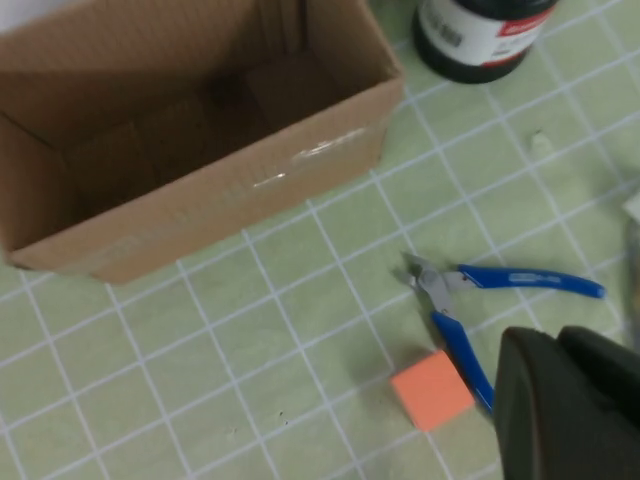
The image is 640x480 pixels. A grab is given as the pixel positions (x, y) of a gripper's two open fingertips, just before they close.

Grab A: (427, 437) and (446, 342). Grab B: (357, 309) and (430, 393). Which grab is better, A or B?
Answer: A

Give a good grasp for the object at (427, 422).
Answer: [[385, 412], [467, 365]]

